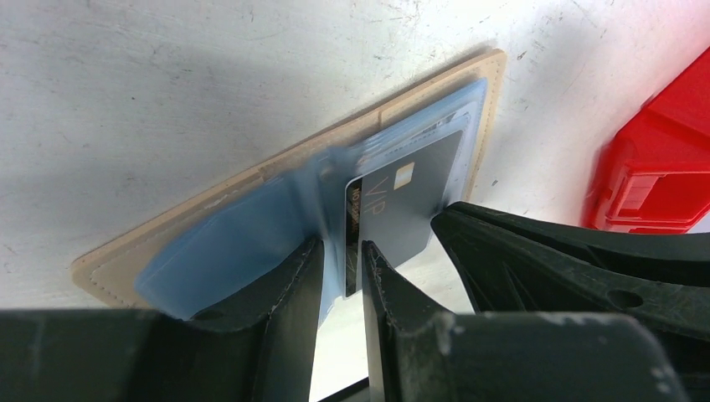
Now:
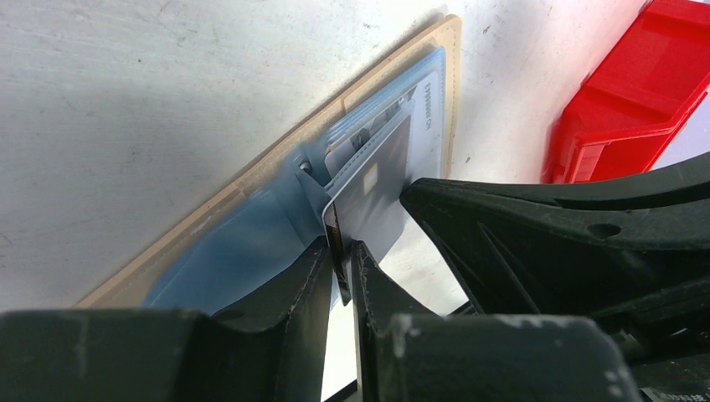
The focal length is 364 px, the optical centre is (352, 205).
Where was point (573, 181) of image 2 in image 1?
[619, 209]
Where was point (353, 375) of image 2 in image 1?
[359, 377]
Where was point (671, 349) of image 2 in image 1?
out of view
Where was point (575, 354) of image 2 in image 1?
on the gripper
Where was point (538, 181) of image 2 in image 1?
[581, 204]
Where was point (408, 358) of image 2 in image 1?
on the gripper
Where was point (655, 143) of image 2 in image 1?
out of view
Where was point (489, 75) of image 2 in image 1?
[523, 101]
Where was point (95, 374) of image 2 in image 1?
on the gripper
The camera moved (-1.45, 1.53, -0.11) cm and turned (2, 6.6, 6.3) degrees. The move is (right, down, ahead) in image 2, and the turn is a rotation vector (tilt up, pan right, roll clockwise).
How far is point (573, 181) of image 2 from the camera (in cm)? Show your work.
Match in image 1: (619, 209)
Lens distortion: small
Corrected for the turn = (619, 209) rotated by (-2, -6.6, -6.3) degrees = (559, 196)
Disparity in y = 196 - 181 = 15 px
Pixels from centre = 196 - 205 = -9 px
Depth = (focal length * move down - pixels from centre * move ahead) / disparity = (364 * 1.53 - (-9) * (-0.11)) / 15 = (556.92 - 0.99) / 15 = 555.93 / 15 = 37.1 cm
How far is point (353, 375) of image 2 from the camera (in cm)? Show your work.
Match in image 1: (359, 377)
Lens distortion: small
Corrected for the turn = (359, 377) rotated by (-2, -6.6, -6.3) degrees = (337, 394)
Disparity in y = 394 - 375 = 19 px
Pixels from centre = 394 - 205 = 189 px
Depth = (focal length * move down - pixels from centre * move ahead) / disparity = (364 * 1.53 - 189 * (-0.11)) / 19 = (556.92 - (-20.79)) / 19 = 577.71 / 19 = 30.4 cm
